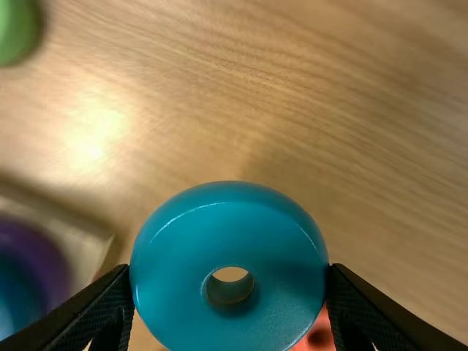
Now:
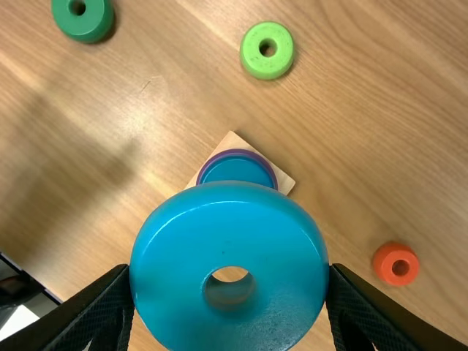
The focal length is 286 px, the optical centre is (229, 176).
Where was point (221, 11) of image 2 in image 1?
out of view
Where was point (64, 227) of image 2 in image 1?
out of view
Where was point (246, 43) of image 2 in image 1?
out of view
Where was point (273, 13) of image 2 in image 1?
out of view
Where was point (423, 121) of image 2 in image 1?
[313, 75]
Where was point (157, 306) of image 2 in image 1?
moved
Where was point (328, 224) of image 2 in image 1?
hidden
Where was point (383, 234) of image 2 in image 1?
hidden
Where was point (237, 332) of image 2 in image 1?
moved
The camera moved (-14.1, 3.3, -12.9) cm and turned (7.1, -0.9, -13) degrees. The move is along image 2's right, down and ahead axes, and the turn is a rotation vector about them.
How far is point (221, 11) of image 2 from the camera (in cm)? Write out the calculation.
Match in image 1: out of view, so can't triangulate
Depth ≈ 28.5 cm
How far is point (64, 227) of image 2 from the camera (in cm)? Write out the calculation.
Match in image 1: out of view, so can't triangulate
Depth ≈ 31.6 cm
